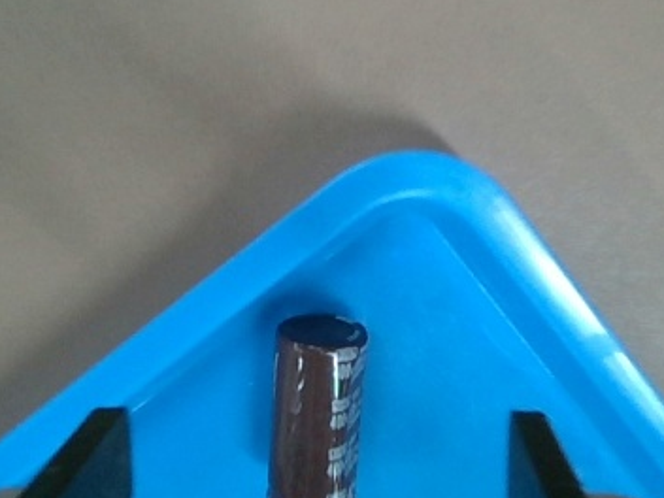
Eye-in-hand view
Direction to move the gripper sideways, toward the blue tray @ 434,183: right.
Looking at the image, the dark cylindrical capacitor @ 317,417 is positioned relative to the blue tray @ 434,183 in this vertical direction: down.
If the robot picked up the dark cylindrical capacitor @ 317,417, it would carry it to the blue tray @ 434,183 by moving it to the right in the frame.
